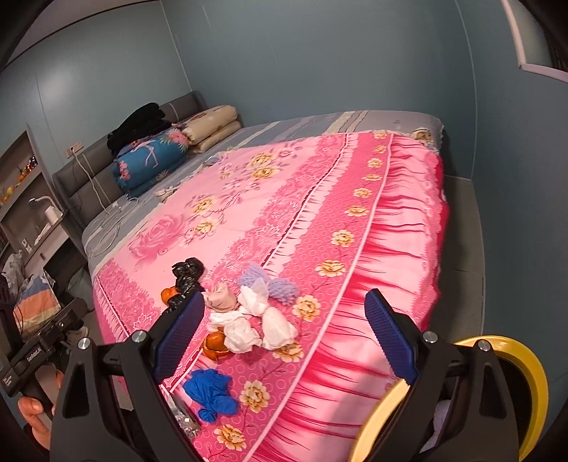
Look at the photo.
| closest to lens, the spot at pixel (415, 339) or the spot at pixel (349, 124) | The spot at pixel (415, 339). |
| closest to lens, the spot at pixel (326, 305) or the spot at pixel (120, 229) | The spot at pixel (326, 305). |
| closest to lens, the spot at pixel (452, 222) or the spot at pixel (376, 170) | The spot at pixel (376, 170). |
